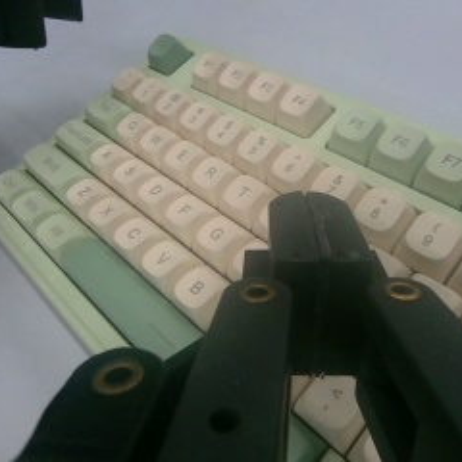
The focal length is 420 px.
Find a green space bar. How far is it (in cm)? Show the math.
Position in the image: (143, 314)
Edges: (108, 317), (145, 280)
Apparent span = sqrt((145 - 108)^2 + (317 - 280)^2) = 52 px
Real span: about 1.7 cm
Distance = focal length * real span / apparent span = 420 * 1.7 / 52 = 13.7 cm
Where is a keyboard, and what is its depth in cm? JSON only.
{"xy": [124, 216], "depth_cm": 15.9}
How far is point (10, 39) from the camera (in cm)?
14.0
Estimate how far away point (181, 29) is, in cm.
29.4
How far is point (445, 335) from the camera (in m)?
0.062
